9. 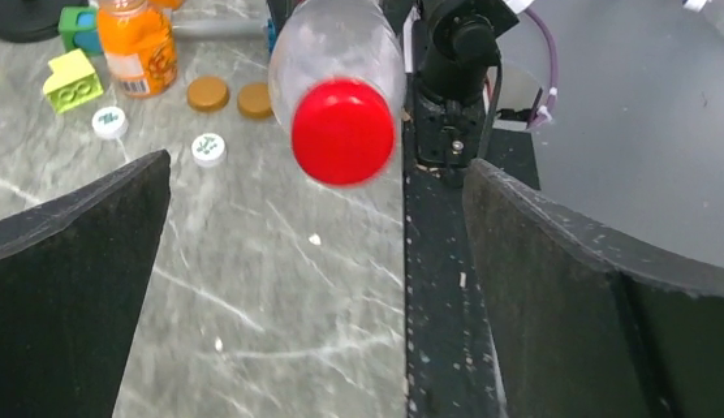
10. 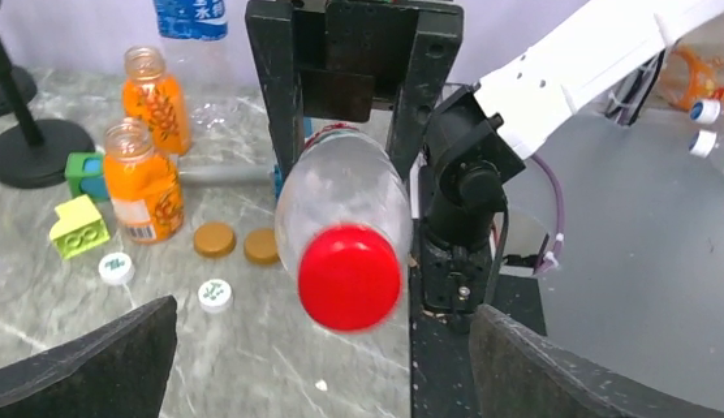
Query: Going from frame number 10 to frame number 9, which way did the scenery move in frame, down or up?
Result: up
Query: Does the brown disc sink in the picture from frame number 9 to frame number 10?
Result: yes
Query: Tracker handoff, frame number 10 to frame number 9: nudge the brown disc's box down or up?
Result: up
